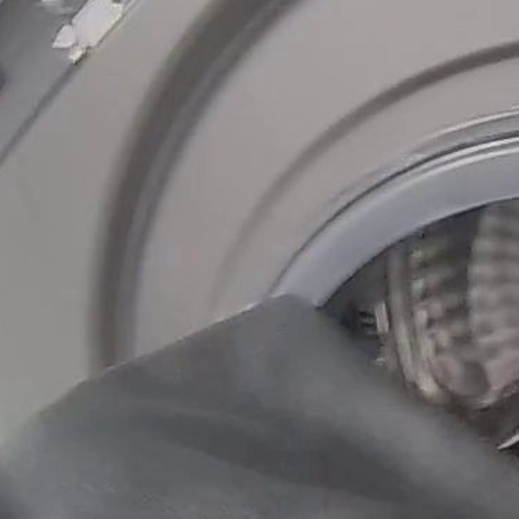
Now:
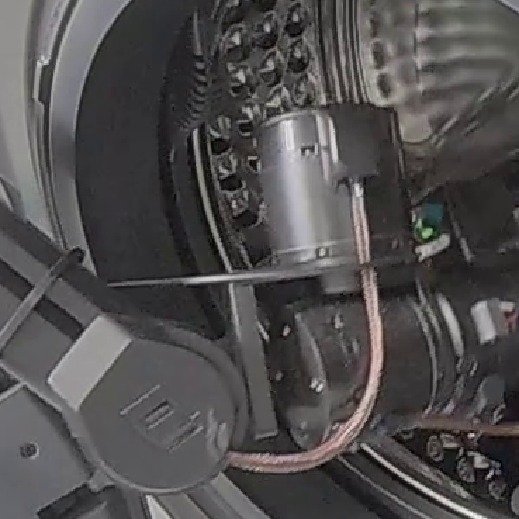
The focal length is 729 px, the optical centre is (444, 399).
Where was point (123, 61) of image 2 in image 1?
[330, 313]
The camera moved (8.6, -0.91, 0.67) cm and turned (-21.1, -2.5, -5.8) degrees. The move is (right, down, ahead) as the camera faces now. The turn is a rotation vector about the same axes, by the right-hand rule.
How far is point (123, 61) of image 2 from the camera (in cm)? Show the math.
Match in image 1: (330, 313)
Lens distortion: too large to triangulate
Estimated depth ≈ 21.9 cm
